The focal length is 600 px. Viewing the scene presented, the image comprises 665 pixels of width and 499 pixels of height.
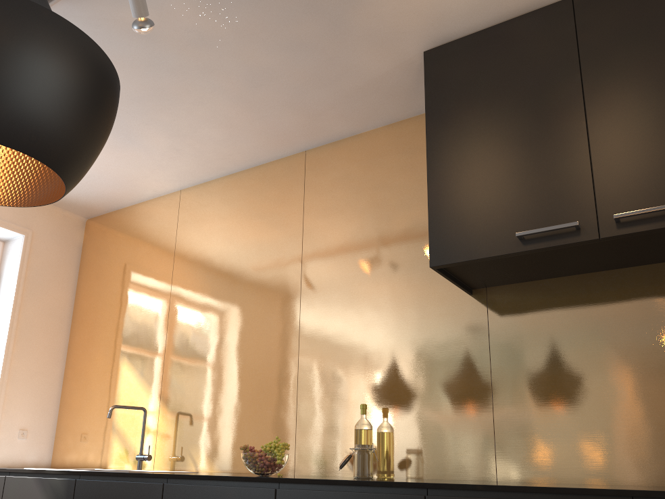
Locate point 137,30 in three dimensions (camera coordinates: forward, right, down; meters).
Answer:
(2.33, -0.74, -0.83)

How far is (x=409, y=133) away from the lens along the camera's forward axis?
3325 millimetres

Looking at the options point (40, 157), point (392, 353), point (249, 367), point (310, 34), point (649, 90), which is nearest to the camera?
point (40, 157)

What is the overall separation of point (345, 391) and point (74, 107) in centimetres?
229

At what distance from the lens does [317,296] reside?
3325mm

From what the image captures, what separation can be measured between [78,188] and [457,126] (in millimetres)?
2868

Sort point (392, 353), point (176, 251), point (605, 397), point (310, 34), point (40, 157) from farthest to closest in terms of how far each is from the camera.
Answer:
point (176, 251) → point (392, 353) → point (310, 34) → point (605, 397) → point (40, 157)

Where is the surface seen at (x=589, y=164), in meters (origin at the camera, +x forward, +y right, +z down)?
(2.24, 0.95, -0.31)

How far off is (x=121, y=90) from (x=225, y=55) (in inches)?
25.8

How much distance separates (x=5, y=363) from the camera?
13.1 ft

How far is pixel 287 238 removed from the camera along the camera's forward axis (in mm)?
3575

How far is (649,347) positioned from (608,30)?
125 centimetres

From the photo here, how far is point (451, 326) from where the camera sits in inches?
112

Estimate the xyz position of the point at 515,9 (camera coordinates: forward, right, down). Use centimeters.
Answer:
(259, 77, -100)

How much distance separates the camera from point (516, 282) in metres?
2.73

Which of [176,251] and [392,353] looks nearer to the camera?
[392,353]

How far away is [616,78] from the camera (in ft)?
7.52

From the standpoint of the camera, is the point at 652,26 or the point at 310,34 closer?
the point at 652,26

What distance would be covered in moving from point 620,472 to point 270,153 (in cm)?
256

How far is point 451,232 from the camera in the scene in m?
2.47

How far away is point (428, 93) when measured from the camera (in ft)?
9.00

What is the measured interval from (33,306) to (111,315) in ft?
1.87
